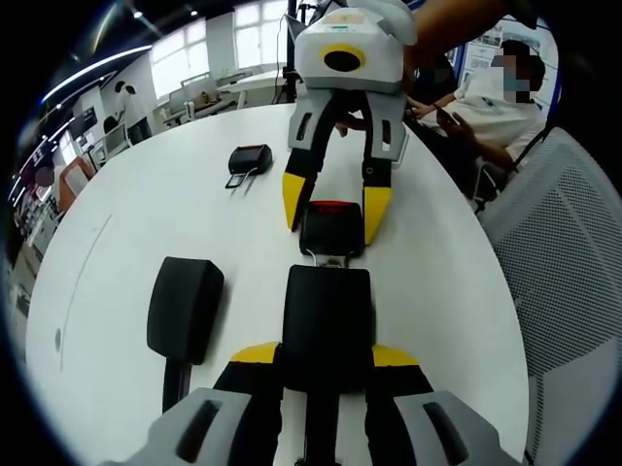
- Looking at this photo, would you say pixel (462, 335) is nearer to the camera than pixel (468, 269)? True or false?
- True
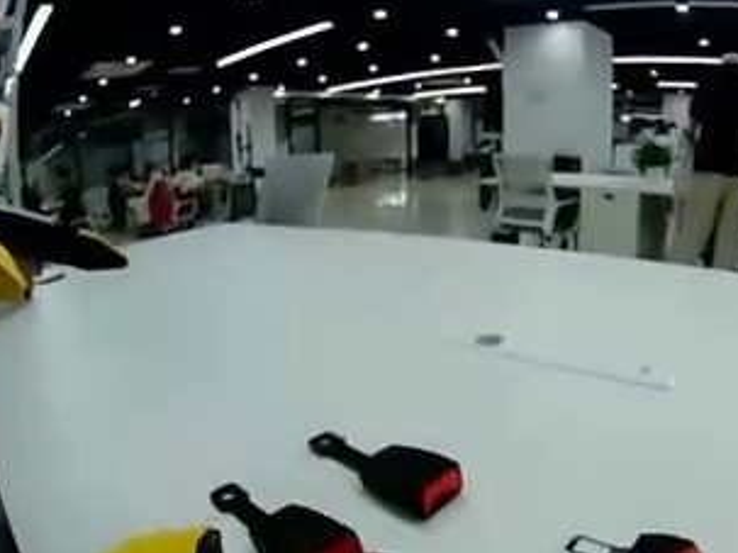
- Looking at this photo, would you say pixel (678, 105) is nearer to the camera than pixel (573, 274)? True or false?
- False
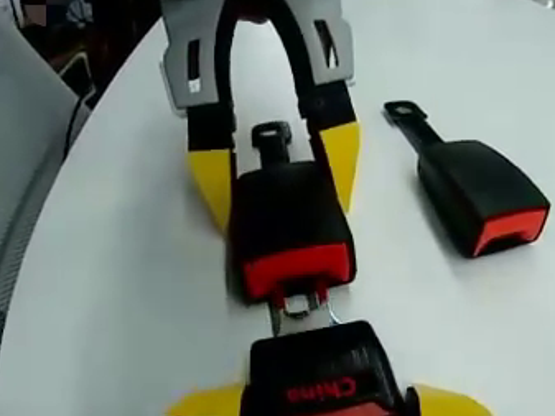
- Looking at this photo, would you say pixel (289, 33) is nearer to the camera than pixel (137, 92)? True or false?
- True
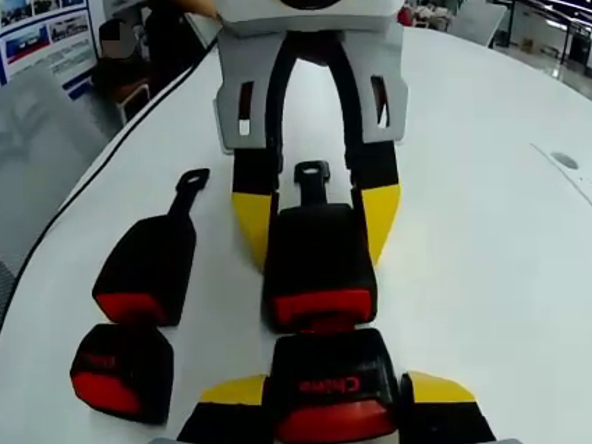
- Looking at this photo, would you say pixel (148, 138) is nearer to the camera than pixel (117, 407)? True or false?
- False
